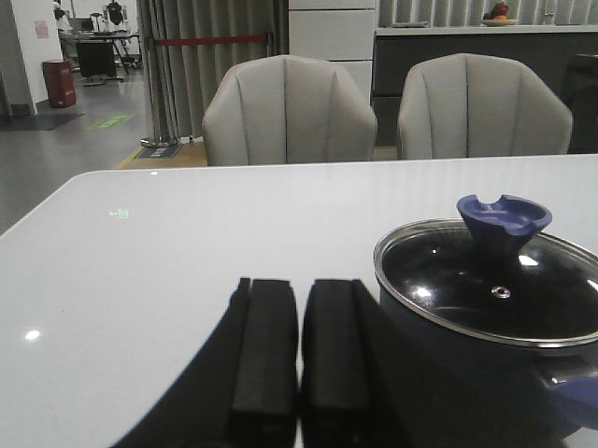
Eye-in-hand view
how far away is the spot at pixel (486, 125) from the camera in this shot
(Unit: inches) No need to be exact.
53 in
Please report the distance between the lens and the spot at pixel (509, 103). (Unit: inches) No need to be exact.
52 in
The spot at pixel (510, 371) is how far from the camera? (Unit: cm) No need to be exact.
27 cm
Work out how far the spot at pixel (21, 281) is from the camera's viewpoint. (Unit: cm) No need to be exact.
50 cm
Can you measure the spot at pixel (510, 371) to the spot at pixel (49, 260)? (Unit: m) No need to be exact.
0.49 m
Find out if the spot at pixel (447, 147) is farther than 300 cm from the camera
No
